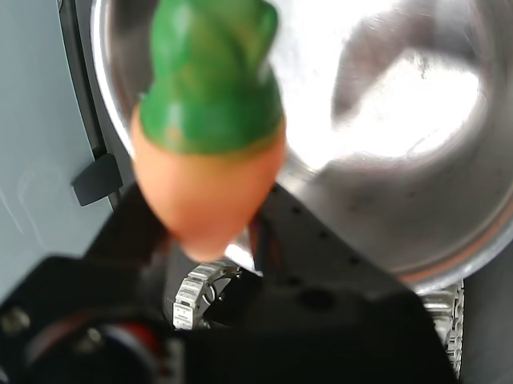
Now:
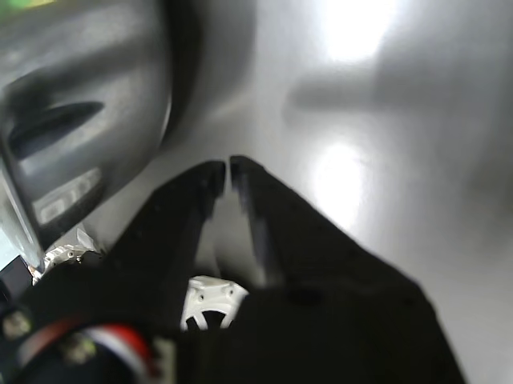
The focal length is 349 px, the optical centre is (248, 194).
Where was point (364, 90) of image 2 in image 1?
out of view
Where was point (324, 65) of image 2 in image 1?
out of view
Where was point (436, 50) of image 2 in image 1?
out of view
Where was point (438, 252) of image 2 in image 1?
out of view
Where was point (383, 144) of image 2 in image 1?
out of view
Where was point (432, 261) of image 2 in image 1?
out of view
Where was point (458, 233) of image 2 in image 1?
out of view
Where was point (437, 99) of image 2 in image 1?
out of view
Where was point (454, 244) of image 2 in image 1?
out of view
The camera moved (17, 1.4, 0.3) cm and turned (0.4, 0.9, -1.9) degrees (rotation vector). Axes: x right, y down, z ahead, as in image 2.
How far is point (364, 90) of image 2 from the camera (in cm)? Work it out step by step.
Same point in image 1: out of view, so can't triangulate
Estimated depth ~ 12.1 cm
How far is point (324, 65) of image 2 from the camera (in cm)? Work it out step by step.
Same point in image 1: out of view, so can't triangulate
Estimated depth ~ 12.4 cm
